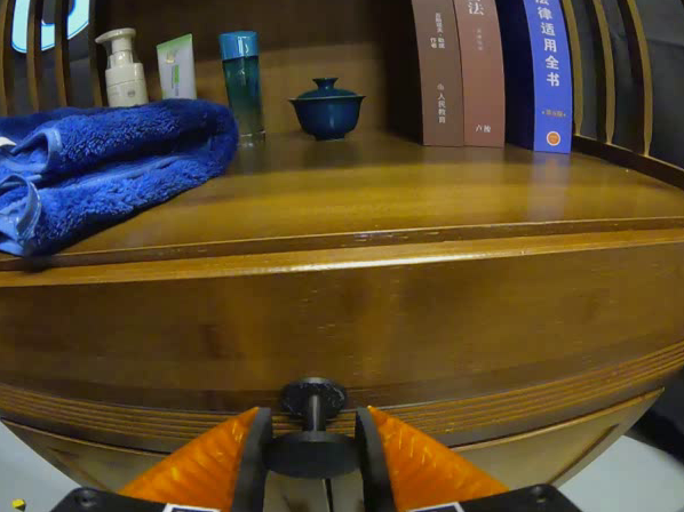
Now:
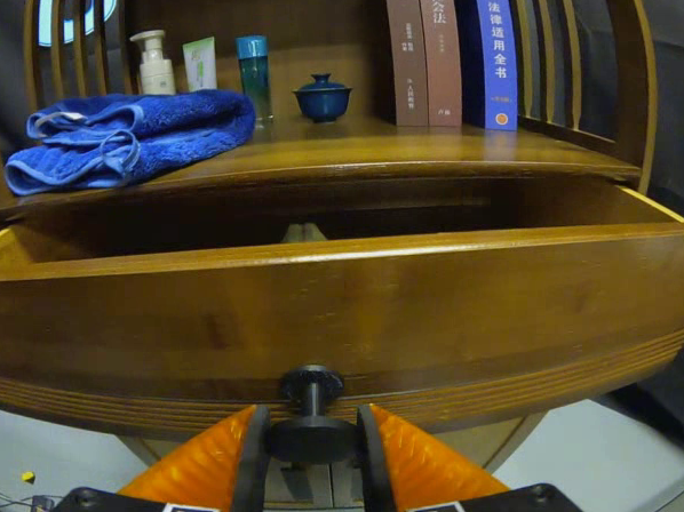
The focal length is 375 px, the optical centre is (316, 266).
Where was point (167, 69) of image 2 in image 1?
[137, 74]
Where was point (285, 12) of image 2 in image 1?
[282, 6]
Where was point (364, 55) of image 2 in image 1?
[377, 57]
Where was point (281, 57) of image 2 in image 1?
[276, 59]
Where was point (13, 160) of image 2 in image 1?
out of view
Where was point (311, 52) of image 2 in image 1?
[313, 52]
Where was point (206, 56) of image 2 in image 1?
[183, 58]
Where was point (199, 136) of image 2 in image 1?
[151, 169]
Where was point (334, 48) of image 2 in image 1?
[341, 48]
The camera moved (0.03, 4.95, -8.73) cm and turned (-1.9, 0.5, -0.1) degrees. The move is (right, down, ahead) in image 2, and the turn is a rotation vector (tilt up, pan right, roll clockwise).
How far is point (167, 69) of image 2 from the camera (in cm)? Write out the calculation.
Match in image 1: (137, 74)
Lens distortion: too large to triangulate
Depth by eye ≈ 39.2 cm
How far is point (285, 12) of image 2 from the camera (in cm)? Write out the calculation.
Match in image 1: (282, 6)
Lens distortion: too large to triangulate
Depth by eye ≈ 41.8 cm
